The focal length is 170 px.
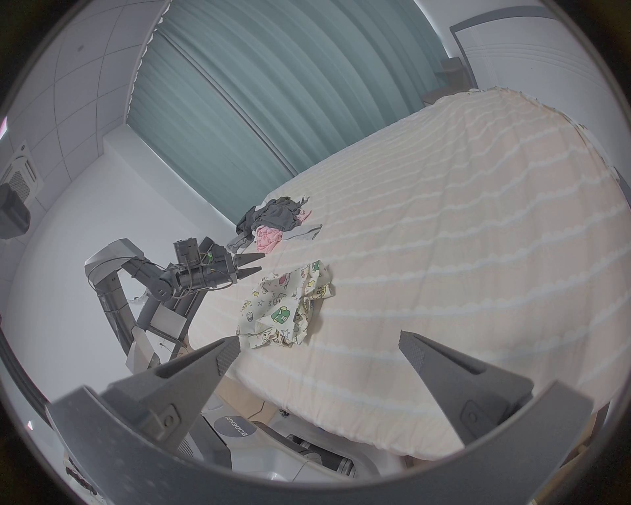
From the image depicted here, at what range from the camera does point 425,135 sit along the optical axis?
0.551 metres

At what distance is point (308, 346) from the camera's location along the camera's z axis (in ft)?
1.157

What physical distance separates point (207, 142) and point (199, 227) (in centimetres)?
125.4

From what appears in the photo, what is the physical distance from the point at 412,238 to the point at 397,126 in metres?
0.911

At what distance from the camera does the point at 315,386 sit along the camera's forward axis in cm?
28.5

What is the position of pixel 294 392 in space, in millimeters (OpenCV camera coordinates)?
(-44, 299, 301)

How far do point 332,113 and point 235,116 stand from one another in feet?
3.151

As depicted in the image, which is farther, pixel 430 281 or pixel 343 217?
pixel 343 217

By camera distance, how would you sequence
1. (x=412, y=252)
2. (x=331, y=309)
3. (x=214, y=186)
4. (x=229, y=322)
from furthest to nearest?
(x=214, y=186) → (x=229, y=322) → (x=331, y=309) → (x=412, y=252)

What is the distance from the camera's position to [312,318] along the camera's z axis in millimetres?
395

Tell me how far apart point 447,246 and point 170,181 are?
3124 millimetres

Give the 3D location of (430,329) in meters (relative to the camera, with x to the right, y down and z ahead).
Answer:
(0.184, 0.124, 0.228)

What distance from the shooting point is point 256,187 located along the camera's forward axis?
199.6 centimetres

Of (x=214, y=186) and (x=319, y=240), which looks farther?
(x=214, y=186)

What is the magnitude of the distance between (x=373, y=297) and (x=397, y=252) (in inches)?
4.49

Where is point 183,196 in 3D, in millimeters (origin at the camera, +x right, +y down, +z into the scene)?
(-1976, -836, 2100)

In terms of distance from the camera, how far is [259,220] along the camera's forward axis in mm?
825

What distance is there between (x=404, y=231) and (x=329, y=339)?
0.301m

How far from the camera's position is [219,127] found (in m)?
1.413

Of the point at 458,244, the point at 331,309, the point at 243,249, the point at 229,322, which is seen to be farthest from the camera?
the point at 243,249

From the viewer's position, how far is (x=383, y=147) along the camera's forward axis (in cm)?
76.2

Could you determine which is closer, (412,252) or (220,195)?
(412,252)

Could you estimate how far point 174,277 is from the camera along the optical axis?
0.332 m
